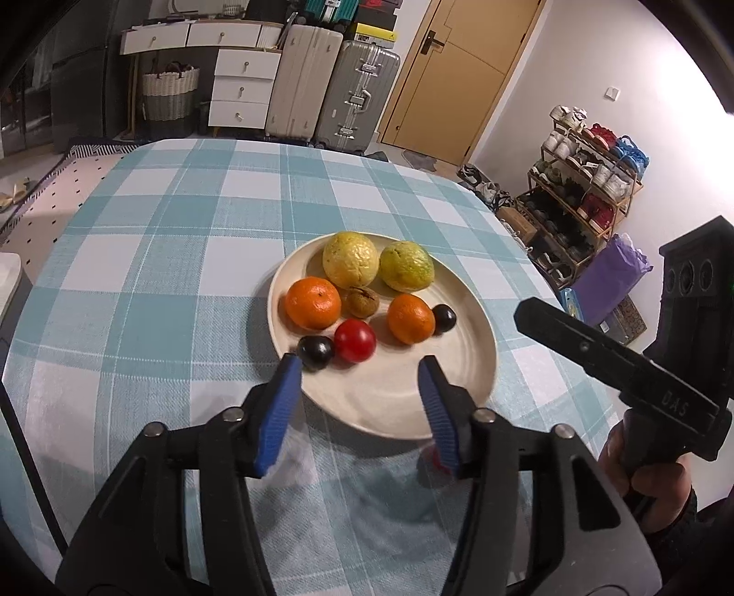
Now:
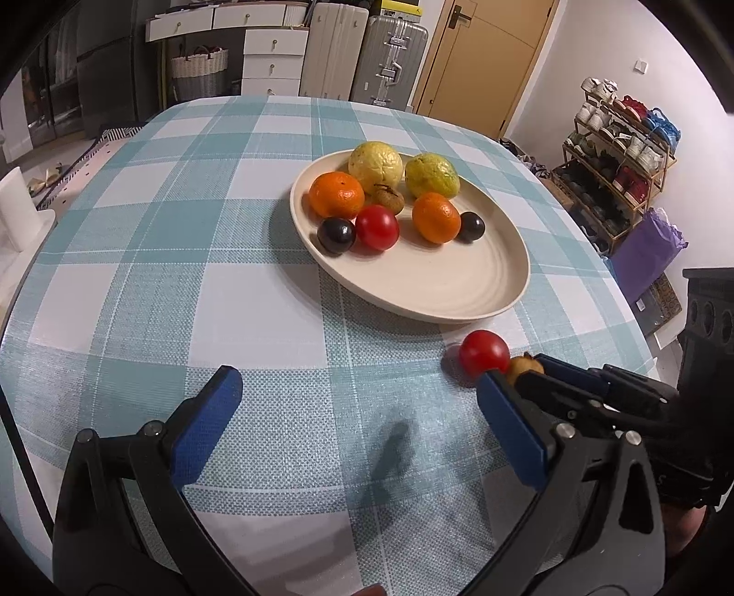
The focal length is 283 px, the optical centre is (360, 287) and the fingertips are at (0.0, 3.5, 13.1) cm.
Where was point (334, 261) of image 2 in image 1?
[314, 378]
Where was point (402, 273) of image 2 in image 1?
[379, 383]
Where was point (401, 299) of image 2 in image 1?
[380, 418]
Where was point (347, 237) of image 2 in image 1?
[326, 354]
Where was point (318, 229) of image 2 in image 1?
[297, 344]
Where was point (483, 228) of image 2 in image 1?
[455, 319]
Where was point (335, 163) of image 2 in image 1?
[309, 252]
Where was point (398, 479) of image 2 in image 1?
[385, 555]
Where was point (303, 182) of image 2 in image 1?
[279, 283]
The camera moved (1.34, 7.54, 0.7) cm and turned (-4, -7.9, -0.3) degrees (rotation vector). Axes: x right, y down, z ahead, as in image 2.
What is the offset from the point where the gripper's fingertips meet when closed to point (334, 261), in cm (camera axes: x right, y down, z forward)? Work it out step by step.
In image 1: (314, 378)
Lens distortion: small
Corrected for the turn = (314, 378) rotated by (4, 7.9, 0.3) degrees = (354, 355)
Shift in y = 355 - 261 = 94 px
Pixels from centre = 355 - 287 = 68 px
Depth = (focal length × move down - pixels from centre × move ahead) / shift = (283 × 7.54 - 68 × 0.7) / 94 = (2133.82 - 47.6) / 94 = 2086.22 / 94 = 22.2 cm
Right of the camera = (x - centre x) × depth / focal length = (334 - 360) × 22.2 / 283 = -2.0 cm
Down from the camera = (y - centre y) × depth / focal length = (261 - 287) × 22.2 / 283 = -2.0 cm
From the fingertips = (right, down, depth) - fingertips = (-2.0, -2.0, 22.2) - (0.0, 3.5, 13.1) = (-2.0, -5.5, 9.1) cm
Would the fingertips close on that exact spot? no
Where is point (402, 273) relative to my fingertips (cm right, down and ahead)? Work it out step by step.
In image 1: (379, 383)
Lens distortion: small
Corrected for the turn = (379, 383) rotated by (4, 7.9, 0.3) degrees = (418, 363)
Shift in y = 363 - 273 = 90 px
Pixels from centre = 363 - 287 = 76 px
Depth = (focal length × move down - pixels from centre × move ahead) / shift = (283 × 7.54 - 76 × 0.7) / 90 = (2133.82 - 53.2) / 90 = 2080.62 / 90 = 23.1 cm
Right of the camera = (x - centre x) × depth / focal length = (402 - 360) × 23.1 / 283 = 3.4 cm
Down from the camera = (y - centre y) × depth / focal length = (273 - 287) × 23.1 / 283 = -1.1 cm
From the fingertips = (right, down, depth) - fingertips = (3.4, -1.1, 23.1) - (0.0, 3.5, 13.1) = (3.4, -4.6, 10.0) cm
Would the fingertips close on that exact spot? no
